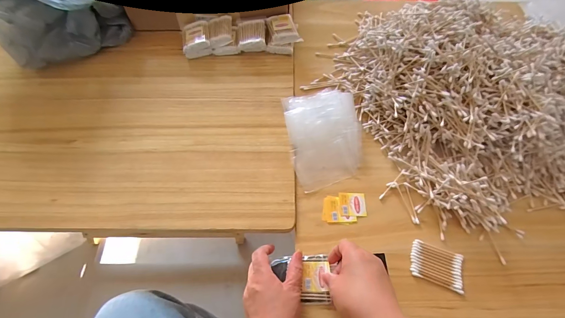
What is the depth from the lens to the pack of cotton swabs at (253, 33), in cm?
64.2
